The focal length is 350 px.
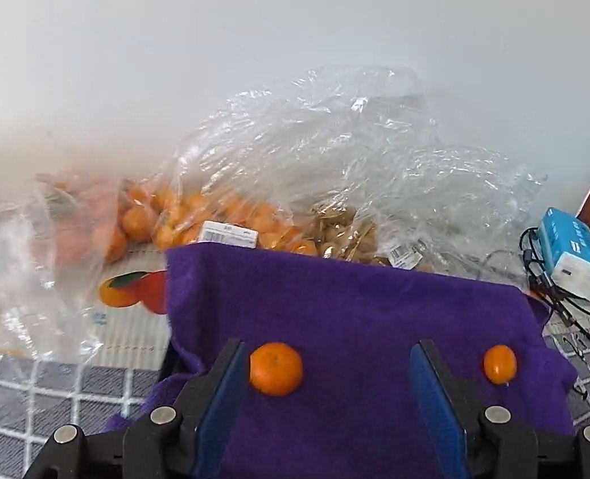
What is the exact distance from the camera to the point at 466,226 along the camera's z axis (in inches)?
15.50

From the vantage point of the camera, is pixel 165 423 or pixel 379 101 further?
pixel 379 101

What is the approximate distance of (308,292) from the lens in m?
0.31

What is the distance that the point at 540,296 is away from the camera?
0.37 m

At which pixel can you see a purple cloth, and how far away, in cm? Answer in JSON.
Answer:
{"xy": [364, 335], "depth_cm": 29.1}

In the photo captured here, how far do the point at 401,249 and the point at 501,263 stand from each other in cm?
16.3

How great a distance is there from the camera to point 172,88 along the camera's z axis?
337 millimetres

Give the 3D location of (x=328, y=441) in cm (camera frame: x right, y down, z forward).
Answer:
(2.1, 14.0, 21.5)

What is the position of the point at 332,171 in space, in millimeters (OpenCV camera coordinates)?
(39, -73, 370)

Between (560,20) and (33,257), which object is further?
(560,20)

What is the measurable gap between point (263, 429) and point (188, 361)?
7.0 cm

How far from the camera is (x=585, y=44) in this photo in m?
0.31

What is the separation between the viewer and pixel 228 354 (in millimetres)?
101

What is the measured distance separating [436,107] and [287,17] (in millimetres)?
202

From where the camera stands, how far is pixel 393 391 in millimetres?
251

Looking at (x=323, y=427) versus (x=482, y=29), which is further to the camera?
(x=482, y=29)

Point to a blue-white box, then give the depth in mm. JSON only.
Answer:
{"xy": [572, 253], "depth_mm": 360}

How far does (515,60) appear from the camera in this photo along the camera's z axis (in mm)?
338

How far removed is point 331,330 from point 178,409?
227 mm
